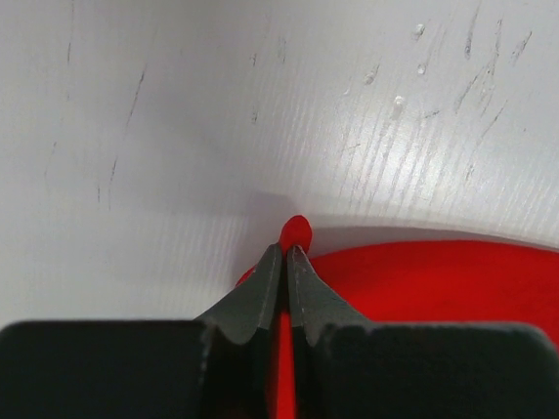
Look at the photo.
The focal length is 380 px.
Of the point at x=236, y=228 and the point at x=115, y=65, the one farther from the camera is the point at x=236, y=228.
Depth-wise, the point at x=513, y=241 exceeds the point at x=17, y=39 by 3 cm.
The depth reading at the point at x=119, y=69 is 15 cm.
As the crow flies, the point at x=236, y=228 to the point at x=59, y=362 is 14 cm.
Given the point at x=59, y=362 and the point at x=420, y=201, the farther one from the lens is the point at x=420, y=201.
